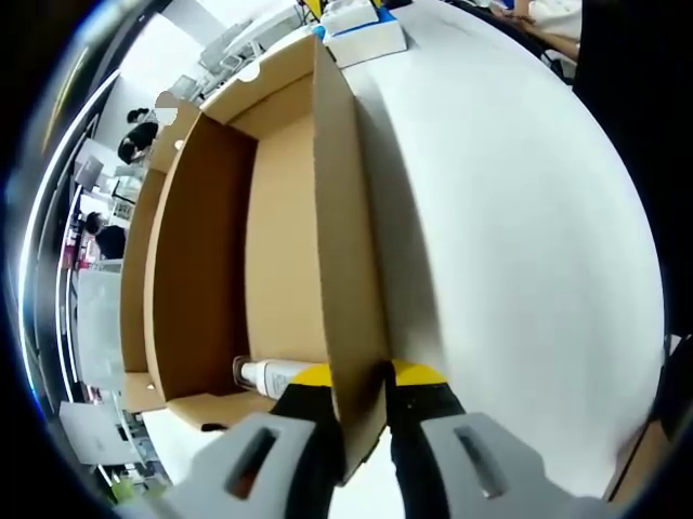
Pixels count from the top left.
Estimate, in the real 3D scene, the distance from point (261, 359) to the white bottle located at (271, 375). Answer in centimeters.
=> The estimated distance from the white bottle located at (271, 375) to point (261, 359) is 4.8 cm.
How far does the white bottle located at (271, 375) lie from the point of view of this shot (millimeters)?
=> Along the camera's viewing axis, the white bottle located at (271, 375) is 143 mm out.
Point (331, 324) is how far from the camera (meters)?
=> Point (331, 324) appears at a camera distance of 0.079 m.
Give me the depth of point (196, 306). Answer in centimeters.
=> The camera sees point (196, 306) at a depth of 16.6 cm.
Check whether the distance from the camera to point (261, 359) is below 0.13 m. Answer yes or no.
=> no
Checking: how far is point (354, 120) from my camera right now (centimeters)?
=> The z-distance from the camera to point (354, 120) is 18.3 cm.
